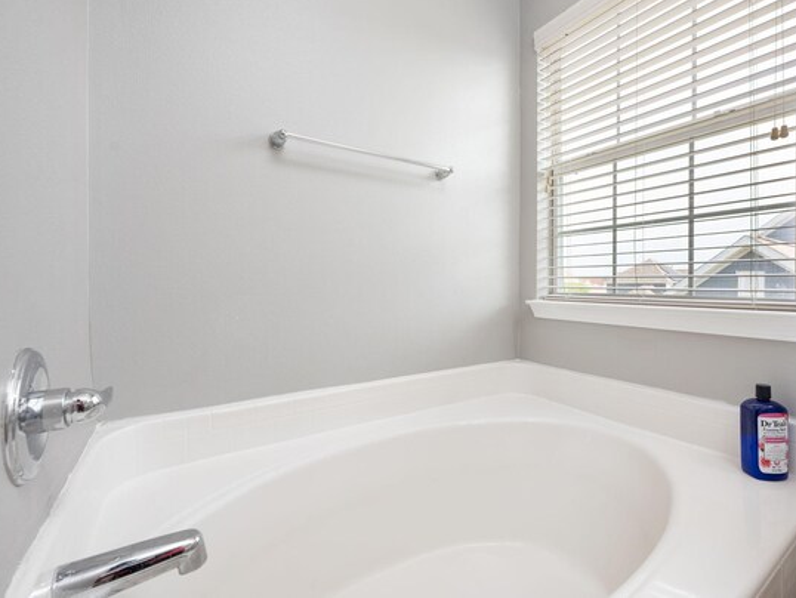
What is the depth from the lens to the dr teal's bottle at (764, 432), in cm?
91.6
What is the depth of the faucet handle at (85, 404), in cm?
54.6
